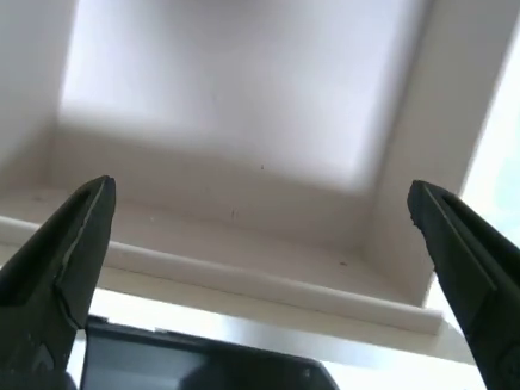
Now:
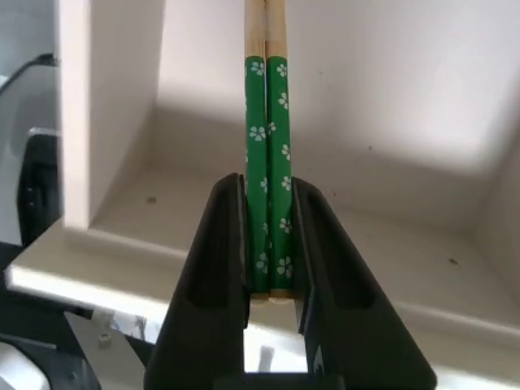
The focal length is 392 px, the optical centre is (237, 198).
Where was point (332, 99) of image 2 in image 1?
[226, 122]
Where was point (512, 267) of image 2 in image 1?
[392, 261]
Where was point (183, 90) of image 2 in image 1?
[85, 109]
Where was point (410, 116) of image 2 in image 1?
[295, 139]
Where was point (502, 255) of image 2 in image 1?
[384, 255]
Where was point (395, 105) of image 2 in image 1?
[281, 129]
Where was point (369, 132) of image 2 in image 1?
[261, 154]
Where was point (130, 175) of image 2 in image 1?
[19, 177]
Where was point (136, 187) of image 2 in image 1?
[24, 190]
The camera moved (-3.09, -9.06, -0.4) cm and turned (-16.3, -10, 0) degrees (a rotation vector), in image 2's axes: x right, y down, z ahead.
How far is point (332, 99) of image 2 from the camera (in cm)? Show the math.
In image 1: (226, 122)
Lens distortion: small
With the camera's turn undone = (226, 122) rotated by (16.3, 10, 0) degrees = (298, -6)
Parallax in y = -6 - 99 = -105 px
Pixels from centre = -6 - 198 = -204 px
Depth = (focal length × move down - pixels from centre × move ahead) / parallax = (392 × (-9.06) - (-204) × (-0.4)) / (-105) = (-3551.52 - 81.6) / (-105) = -3633.12 / (-105) = 34.6 cm
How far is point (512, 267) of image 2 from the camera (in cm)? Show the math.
In image 1: (392, 261)
Lens distortion: small
With the camera's turn undone = (392, 261) rotated by (16.3, 10, 0) degrees = (477, 149)
Parallax in y = 149 - 267 = -118 px
Pixels from centre = 149 - 198 = -49 px
Depth = (focal length × move down - pixels from centre × move ahead) / parallax = (392 × (-9.06) - (-49) × (-0.4)) / (-118) = (-3551.52 - 19.6) / (-118) = -3571.12 / (-118) = 30.3 cm
